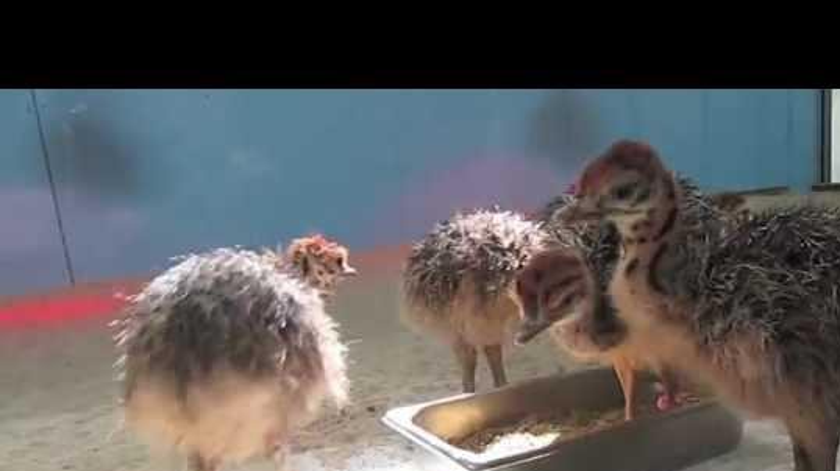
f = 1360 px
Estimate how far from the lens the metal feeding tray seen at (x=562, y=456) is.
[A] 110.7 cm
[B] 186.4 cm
[A]
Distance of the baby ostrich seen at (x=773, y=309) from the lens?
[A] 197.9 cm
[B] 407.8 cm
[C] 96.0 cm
[C]
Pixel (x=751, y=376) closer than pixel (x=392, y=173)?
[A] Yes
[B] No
[A]
